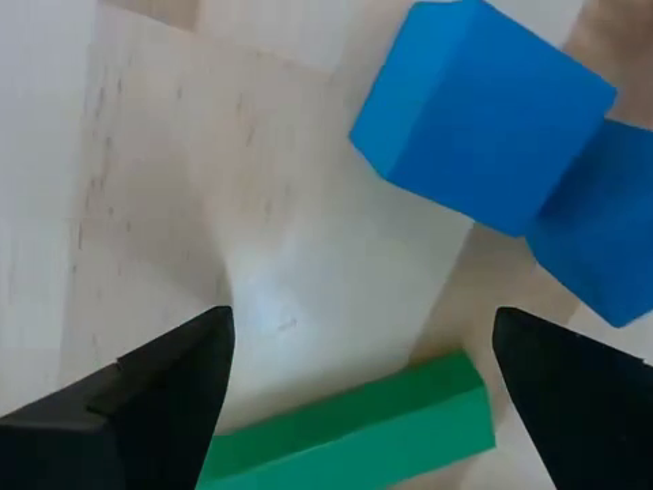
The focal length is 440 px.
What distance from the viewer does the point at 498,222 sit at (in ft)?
0.273

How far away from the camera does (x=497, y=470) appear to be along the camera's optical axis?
0.167m

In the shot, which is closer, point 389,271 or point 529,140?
point 529,140

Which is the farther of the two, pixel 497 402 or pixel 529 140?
pixel 497 402

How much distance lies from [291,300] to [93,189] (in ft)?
0.176

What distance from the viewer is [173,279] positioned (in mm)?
108

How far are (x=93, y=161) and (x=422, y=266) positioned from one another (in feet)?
0.271

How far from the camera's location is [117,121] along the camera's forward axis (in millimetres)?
90

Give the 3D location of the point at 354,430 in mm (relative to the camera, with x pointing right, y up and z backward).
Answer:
(8, -52, -123)

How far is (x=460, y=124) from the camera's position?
0.074 m

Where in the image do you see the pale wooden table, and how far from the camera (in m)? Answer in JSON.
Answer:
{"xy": [51, 178], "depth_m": 0.092}

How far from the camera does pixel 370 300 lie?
0.121 metres

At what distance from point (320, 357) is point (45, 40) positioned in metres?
0.098

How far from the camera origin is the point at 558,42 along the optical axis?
0.097 meters

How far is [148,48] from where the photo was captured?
8.5 centimetres

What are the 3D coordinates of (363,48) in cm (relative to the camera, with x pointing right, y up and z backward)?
(0.8, 4.1, -9.1)

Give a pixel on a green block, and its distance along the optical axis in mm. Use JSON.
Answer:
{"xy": [355, 429], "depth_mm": 123}

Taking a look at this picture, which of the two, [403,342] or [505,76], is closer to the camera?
[505,76]

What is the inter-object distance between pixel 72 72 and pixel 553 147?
0.297 feet
